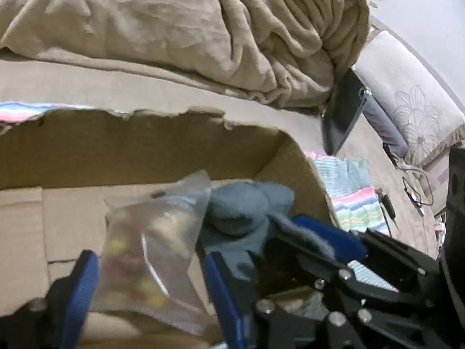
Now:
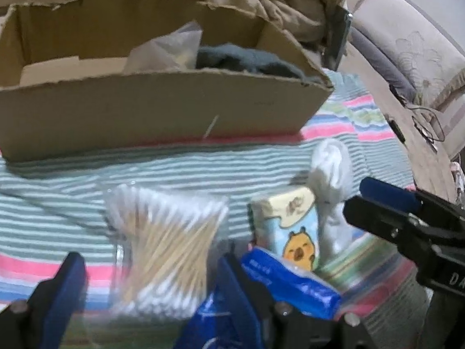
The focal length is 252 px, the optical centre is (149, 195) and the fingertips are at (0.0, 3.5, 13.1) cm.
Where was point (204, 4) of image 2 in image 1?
[219, 121]
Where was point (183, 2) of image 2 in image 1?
[192, 120]
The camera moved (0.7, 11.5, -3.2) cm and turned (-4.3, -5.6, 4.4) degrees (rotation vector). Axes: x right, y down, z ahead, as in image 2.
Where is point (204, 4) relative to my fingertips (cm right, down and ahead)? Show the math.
Match in image 1: (219, 121)
Lens distortion: too large to triangulate
Estimated depth ≈ 18.4 cm
Right of the camera ≈ 5.2 cm
Down from the camera ≈ -18.1 cm
From the fingertips = (right, down, depth) − fingertips = (5.2, -18.1, 18.4) − (0.0, 3.5, 13.1) = (5.2, -21.6, 5.3) cm
Between the fingers? no
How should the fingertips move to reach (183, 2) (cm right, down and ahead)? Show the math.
Match in image 1: (192, 120)
Lens distortion: too large to triangulate
Estimated depth ≈ 18.0 cm
Right of the camera ≈ 3.1 cm
Down from the camera ≈ -17.7 cm
From the fingertips = (right, down, depth) − fingertips = (3.1, -17.7, 18.0) − (0.0, 3.5, 13.1) = (3.1, -21.2, 4.9) cm
Between the fingers? no
